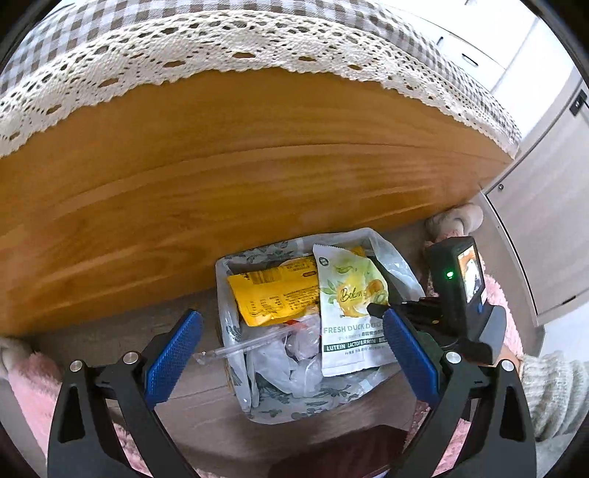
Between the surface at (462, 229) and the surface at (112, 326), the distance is 0.92 m.
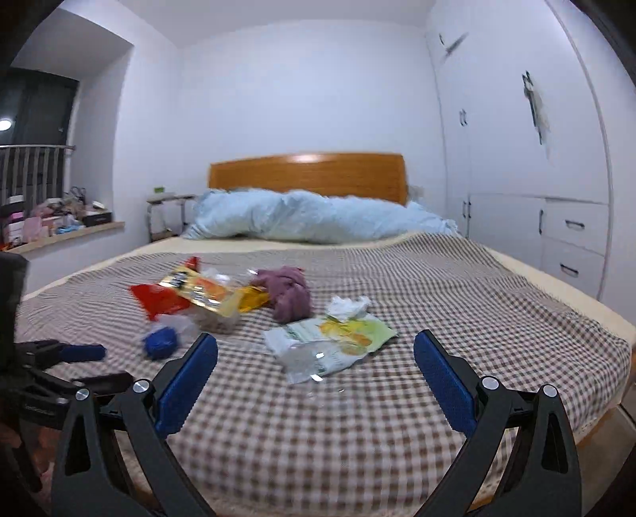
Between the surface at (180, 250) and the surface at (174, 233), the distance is 1.15 m.
